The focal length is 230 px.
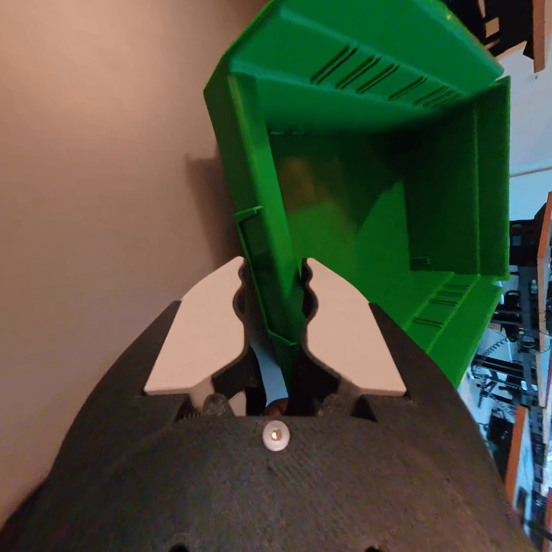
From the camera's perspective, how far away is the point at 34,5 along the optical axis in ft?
0.32

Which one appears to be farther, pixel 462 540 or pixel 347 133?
pixel 347 133

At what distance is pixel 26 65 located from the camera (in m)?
0.10

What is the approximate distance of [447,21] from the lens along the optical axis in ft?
0.40

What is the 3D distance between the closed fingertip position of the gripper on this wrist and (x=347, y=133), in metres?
0.17

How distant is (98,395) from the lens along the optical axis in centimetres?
6.1

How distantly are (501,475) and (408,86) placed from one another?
1611mm

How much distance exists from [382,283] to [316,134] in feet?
0.60

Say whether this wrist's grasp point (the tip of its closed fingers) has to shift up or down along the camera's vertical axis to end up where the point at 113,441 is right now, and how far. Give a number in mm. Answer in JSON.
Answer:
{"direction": "down", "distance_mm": 45}

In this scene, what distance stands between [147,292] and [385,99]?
0.22 metres

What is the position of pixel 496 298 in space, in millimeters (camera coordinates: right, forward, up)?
(223, 235, -23)

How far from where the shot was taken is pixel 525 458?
1167mm

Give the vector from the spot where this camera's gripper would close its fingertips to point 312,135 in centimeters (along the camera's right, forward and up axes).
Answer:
(3.1, 5.5, 11.3)

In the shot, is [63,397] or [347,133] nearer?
[63,397]

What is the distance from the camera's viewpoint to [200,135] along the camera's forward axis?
0.470 ft

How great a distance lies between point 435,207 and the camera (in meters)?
0.29

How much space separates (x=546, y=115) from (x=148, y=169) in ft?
16.72

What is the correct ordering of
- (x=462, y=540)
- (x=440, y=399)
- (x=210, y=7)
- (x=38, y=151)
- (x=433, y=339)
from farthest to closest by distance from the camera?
(x=433, y=339) → (x=210, y=7) → (x=38, y=151) → (x=440, y=399) → (x=462, y=540)

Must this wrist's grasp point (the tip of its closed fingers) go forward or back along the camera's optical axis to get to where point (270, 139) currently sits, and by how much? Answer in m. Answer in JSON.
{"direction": "forward", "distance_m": 0.028}

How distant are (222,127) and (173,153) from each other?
3.7cm

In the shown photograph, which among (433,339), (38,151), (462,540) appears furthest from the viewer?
(433,339)

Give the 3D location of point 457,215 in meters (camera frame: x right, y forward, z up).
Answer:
(0.220, 0.281, 0.074)

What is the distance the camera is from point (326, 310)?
8.9cm

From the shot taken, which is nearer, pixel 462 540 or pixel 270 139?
pixel 462 540

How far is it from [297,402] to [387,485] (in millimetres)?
105

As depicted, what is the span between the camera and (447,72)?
6.81 inches

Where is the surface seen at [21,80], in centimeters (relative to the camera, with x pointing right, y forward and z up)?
(-10.5, 9.6, 8.1)
